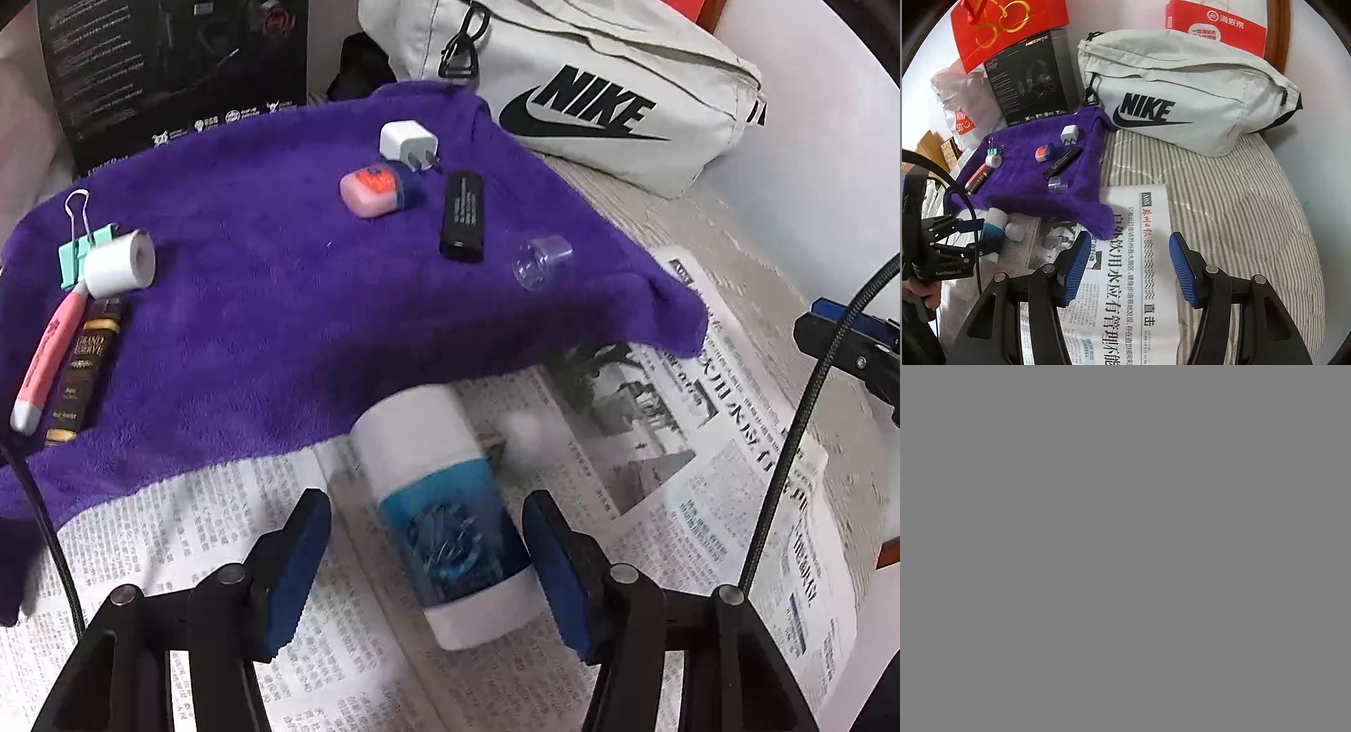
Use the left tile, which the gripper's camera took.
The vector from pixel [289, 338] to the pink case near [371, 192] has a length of 9 centimeters.
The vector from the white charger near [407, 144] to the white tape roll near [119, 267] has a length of 18 centimeters.
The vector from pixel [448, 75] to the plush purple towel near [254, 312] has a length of 21 centimeters.
